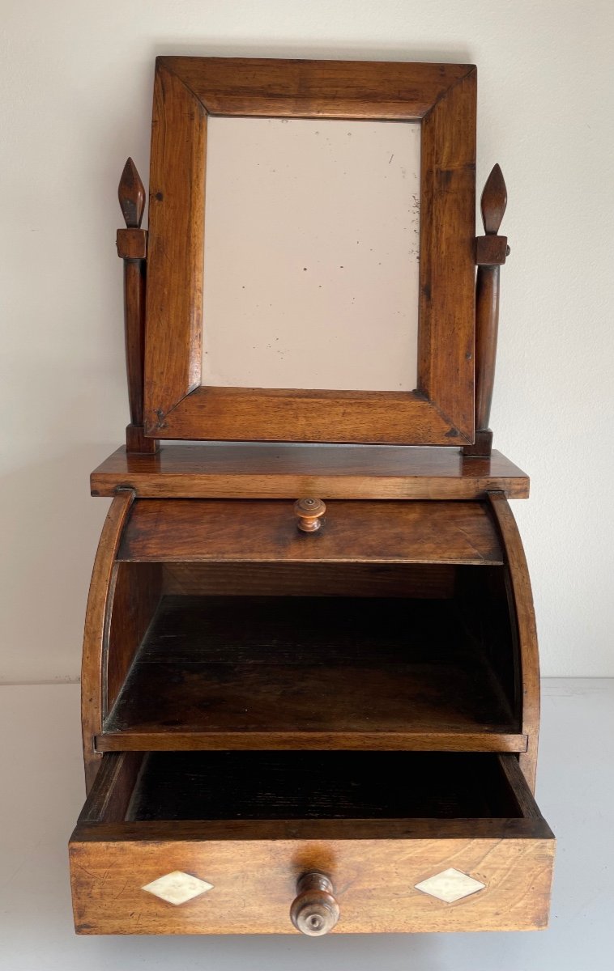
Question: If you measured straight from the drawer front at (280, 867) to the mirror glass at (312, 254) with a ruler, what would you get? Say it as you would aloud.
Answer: Four hundred eighteen millimetres

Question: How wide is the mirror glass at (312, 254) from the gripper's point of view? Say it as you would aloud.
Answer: One hundred fifty millimetres

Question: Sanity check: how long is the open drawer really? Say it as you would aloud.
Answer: Two hundred sixty-six millimetres

